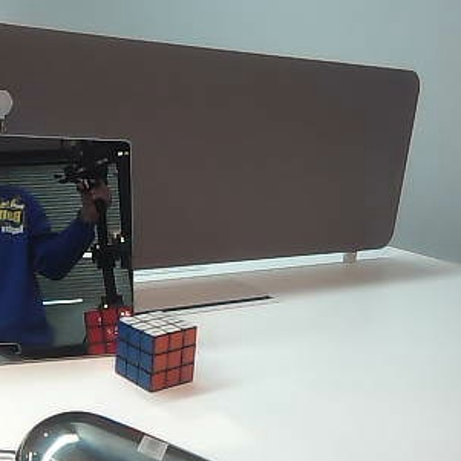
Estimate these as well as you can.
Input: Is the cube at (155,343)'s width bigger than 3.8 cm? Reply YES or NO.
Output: YES
